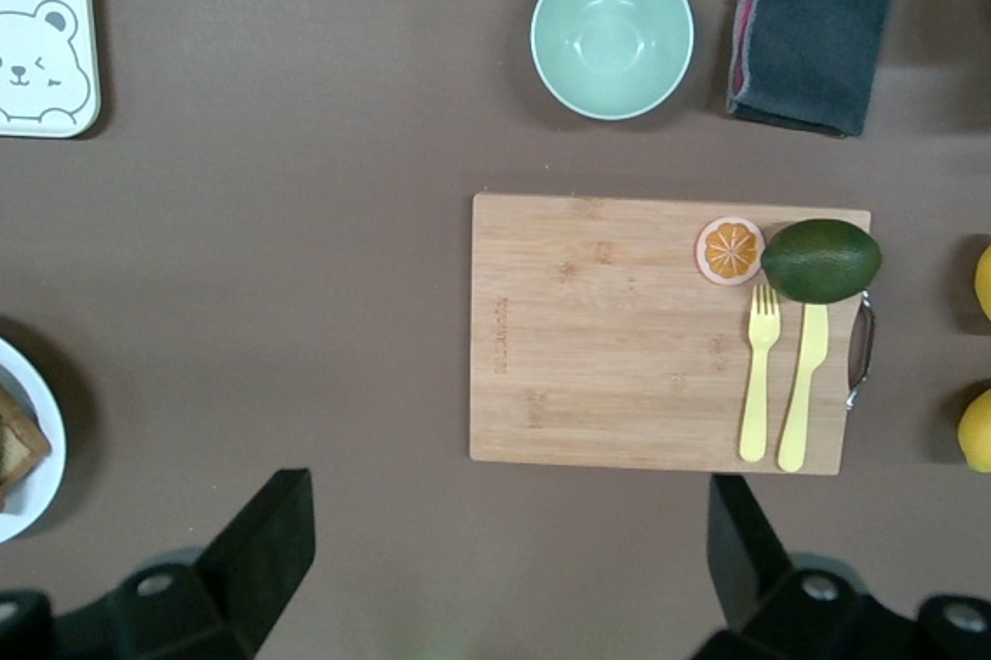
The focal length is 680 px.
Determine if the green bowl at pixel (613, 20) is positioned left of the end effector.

no

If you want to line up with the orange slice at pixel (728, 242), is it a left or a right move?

right

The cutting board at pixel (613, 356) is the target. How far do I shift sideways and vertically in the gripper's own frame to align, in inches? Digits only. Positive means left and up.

[-2.3, -3.3]

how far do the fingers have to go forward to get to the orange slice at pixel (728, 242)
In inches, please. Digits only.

15.5

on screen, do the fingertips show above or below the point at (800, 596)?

above

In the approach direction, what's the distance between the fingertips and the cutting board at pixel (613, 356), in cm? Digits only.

40.9

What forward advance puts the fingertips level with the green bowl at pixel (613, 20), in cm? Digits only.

39.3

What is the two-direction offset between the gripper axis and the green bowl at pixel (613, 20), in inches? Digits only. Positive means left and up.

[-2.2, 7.6]

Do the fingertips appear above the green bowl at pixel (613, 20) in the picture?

no

